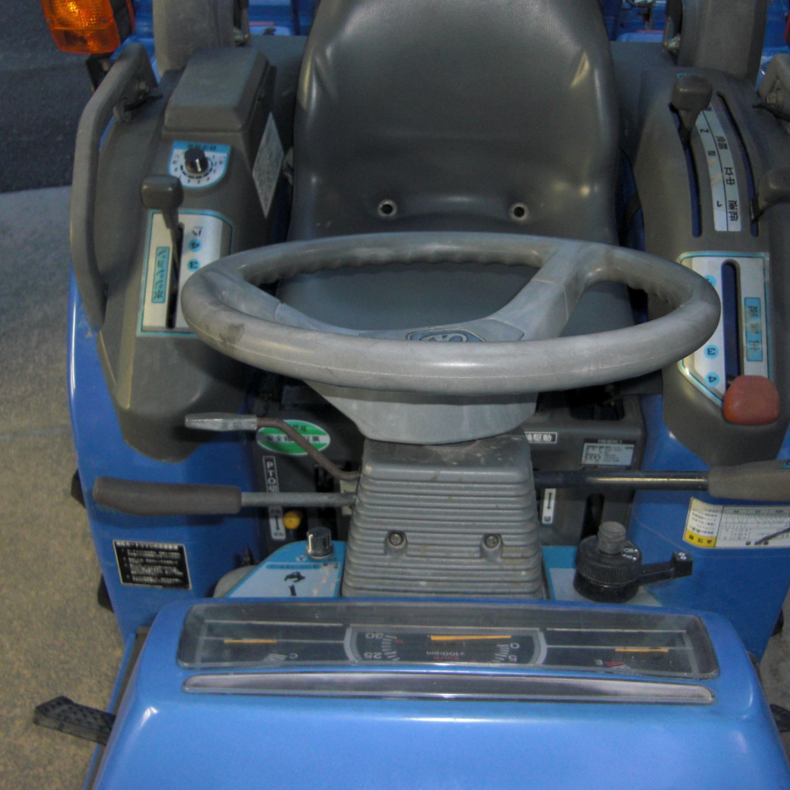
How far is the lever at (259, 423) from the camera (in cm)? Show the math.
Opposite edges: (187, 414), (359, 473)
Real size ≈ 14.5 cm
Apparent size = √((359 − 187)² + (473 − 414)²) = 182 px
Focal length ≈ 850 px
Depth = focal length × real size / apparent size = 850 × 14.5 / 182 = 67.7 cm
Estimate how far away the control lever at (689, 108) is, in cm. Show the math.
Opposite edges: (703, 77), (685, 143)
Real size ≈ 8.5 cm
Apparent size = √((703 − 685)² + (143 − 77)²) = 68 px
Depth = focal length × real size / apparent size = 850 × 8.5 / 68 = 106.2 cm
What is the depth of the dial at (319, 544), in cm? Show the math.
Opposite edges: (319, 526), (319, 559)
Real size ≈ 2.8 cm
Apparent size = 559 − 526 = 33 px
Depth = focal length × real size / apparent size = 850 × 2.8 / 33 = 72.1 cm
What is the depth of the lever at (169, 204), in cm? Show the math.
Opposite edges: (167, 175), (167, 328)
Real size ≈ 17.0 cm
Apparent size = 328 − 175 = 153 px
Depth = focal length × real size / apparent size = 850 × 17.0 / 153 = 94.4 cm
